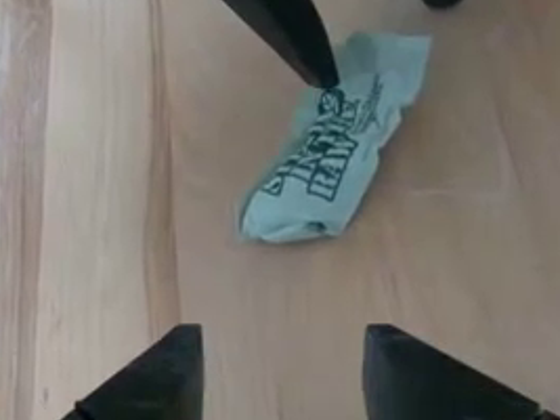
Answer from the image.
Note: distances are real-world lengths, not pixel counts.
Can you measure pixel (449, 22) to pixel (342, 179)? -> 1.9 inches.
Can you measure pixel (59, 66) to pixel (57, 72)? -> 0.1 inches.
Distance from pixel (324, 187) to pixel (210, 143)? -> 1.7 inches.
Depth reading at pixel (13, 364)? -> 7.2 inches.
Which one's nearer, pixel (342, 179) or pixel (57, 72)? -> Pixel (342, 179).
